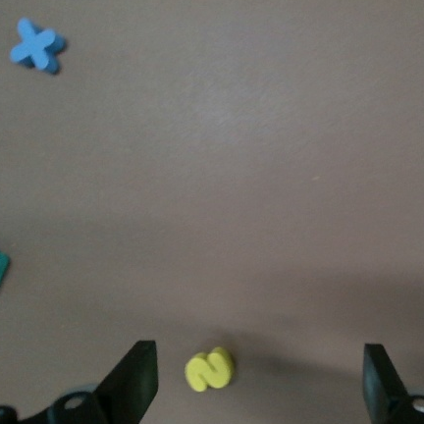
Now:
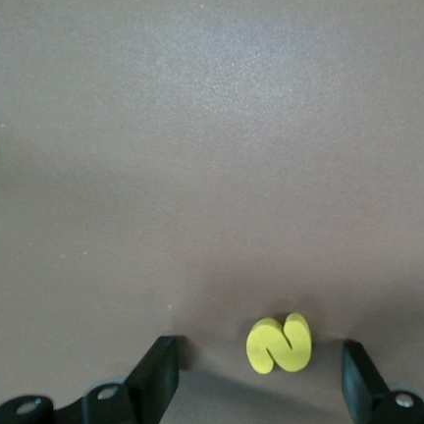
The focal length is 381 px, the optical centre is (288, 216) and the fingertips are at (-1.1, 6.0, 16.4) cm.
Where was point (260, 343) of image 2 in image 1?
[194, 370]
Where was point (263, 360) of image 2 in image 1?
[199, 382]
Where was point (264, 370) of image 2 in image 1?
[200, 389]
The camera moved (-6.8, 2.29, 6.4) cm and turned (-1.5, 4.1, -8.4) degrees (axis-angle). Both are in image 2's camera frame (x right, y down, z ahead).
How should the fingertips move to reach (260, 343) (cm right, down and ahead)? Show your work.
In image 1: (194, 370)
Lens distortion: small
Corrected for the turn = (194, 370) rotated by (1.5, -4.1, 8.4) degrees = (144, 344)
Disparity in x = 144 − 260 = -116 px
Pixels from centre = 144 − 288 = -144 px
Depth = (focal length × move right − pixels from centre × move ahead) / disparity = (381 × (-6.8) − (-144) × 6.4) / (-116) = (-2590.8 − (-921.6)) / (-116) = -1669.2 / (-116) = 14.4 cm
Right of the camera = (x − centre x) × depth / focal length = (260 − 288) × 14.4 / 381 = -1.1 cm
Down from the camera = (y − centre y) × depth / focal length = (343 − 216) × 14.4 / 381 = 4.8 cm
Offset = (right, down, depth) − fingertips = (-1.1, 4.8, 14.4) − (-1.1, 6.0, 16.4) = (0.0, -1.2, -2.0) cm
If I closed now, would that point be between the fingertips? maybe
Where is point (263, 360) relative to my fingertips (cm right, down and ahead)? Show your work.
In image 1: (199, 382)
Lens distortion: small
Corrected for the turn = (199, 382) rotated by (1.5, -4.1, 8.4) degrees = (148, 357)
Disparity in x = 148 − 263 = -115 px
Pixels from centre = 148 − 288 = -140 px
Depth = (focal length × move right − pixels from centre × move ahead) / disparity = (381 × (-6.8) − (-140) × 6.4) / (-115) = (-2590.8 − (-896)) / (-115) = -1694.8 / (-115) = 14.7 cm
Right of the camera = (x − centre x) × depth / focal length = (263 − 288) × 14.7 / 381 = -1.0 cm
Down from the camera = (y − centre y) × depth / focal length = (360 − 216) × 14.7 / 381 = 5.6 cm
Offset = (right, down, depth) − fingertips = (-1.0, 5.6, 14.7) − (-1.1, 6.0, 16.4) = (0.1, -0.4, -1.7) cm
If I closed now, would that point be between the fingertips? yes
